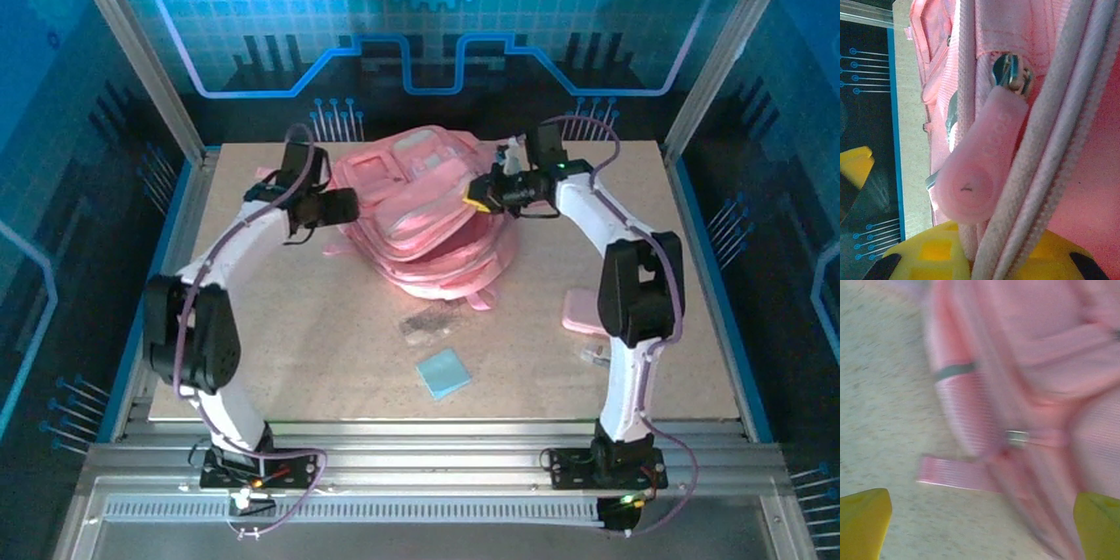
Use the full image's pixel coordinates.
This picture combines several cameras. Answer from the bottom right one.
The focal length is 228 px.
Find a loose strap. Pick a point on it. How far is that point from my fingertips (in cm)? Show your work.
Where the fingertips would meet: at (981, 503), depth ≈ 9.3 cm
Loose strap: at (958, 475), depth ≈ 23.4 cm
Forward = object depth - fingertip depth = 23.4 - 9.3 = 14.1 cm
Right of the fingertips ≈ -2.2 cm
Down from the fingertips ≈ 2.3 cm
Straight-line distance = √(forward² + right² + down²) = √(14.1² + (-2.2)² + 2.3²) = 14.5 cm
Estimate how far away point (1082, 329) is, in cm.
20.0
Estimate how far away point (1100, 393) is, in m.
0.185
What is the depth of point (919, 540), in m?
0.218
